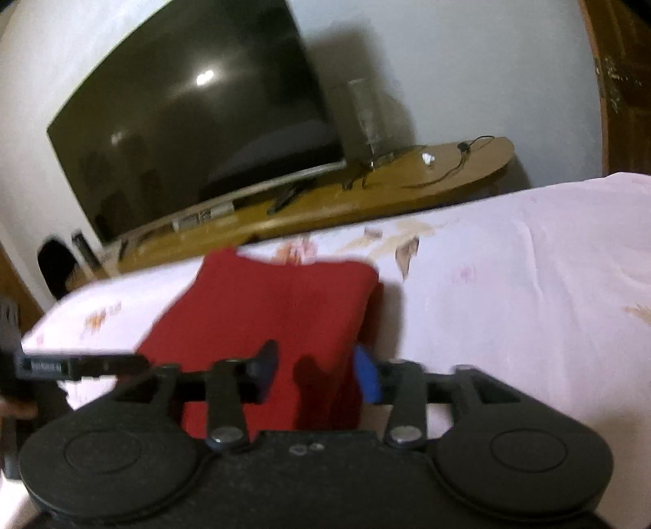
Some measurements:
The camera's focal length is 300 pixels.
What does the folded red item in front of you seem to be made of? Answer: Soft fabric
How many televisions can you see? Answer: I can see one television.
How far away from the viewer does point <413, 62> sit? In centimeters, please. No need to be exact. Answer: Approximately 77 cm
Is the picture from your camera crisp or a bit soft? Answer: The picture is a bit soft, without much fine detail.
